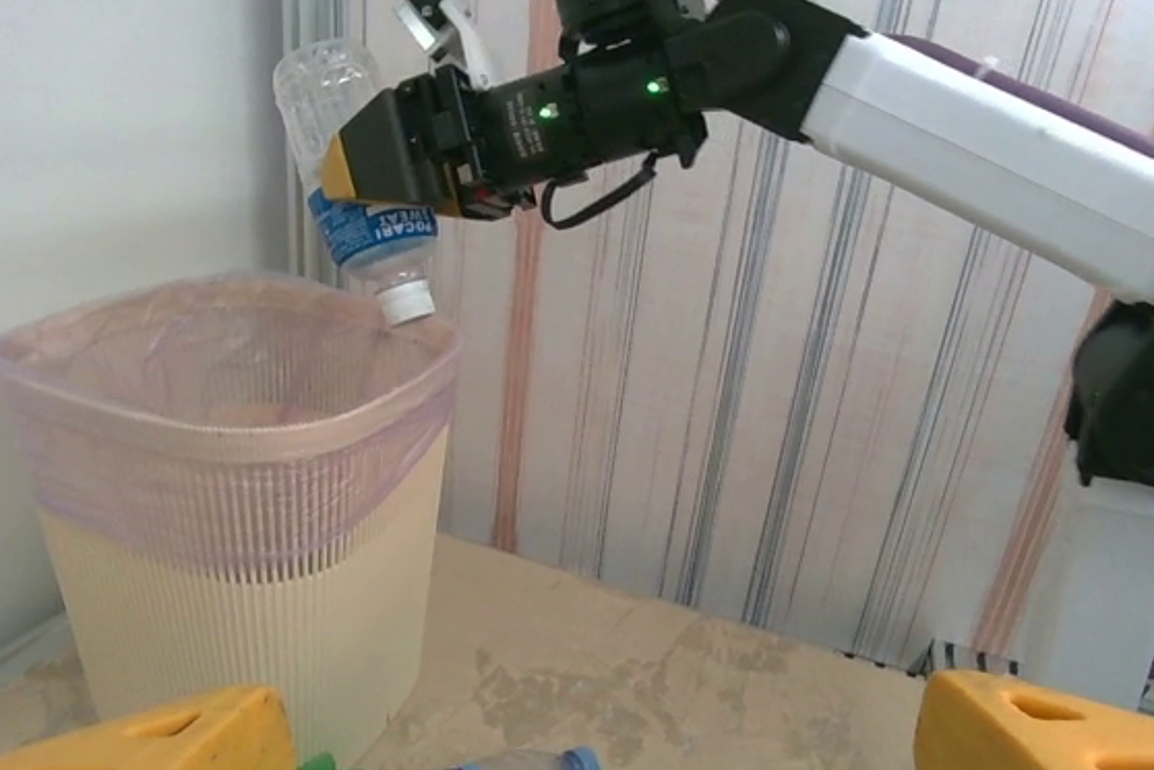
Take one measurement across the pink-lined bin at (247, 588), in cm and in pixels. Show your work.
True size ≈ 25.1 cm
Edge pixels: (30, 483), (434, 534)
Size in pixels = √((434 - 30)² + (534 - 483)²) = 407 px
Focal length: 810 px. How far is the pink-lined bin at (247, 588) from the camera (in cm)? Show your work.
Distance = focal length · true size / size in pixels = 810 · 25.1 / 407 = 50.0 cm
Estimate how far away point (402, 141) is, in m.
0.421
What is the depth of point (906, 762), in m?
0.655
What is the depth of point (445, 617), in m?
0.760
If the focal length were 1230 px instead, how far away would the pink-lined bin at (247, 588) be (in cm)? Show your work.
Distance = focal length · true size / size in pixels = 1230 · 25.1 / 407 = 75.9 cm
